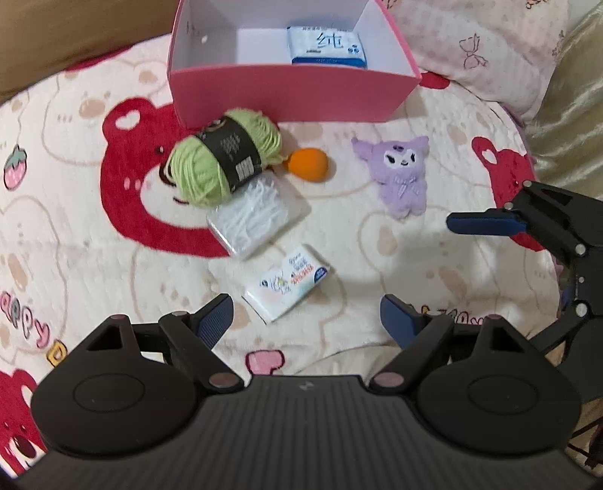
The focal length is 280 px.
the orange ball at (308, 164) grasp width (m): 0.048
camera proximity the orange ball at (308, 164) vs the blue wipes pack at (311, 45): orange ball
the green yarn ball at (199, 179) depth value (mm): 248
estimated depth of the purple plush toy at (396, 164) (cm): 32.9
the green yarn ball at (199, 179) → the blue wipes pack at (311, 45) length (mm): 286
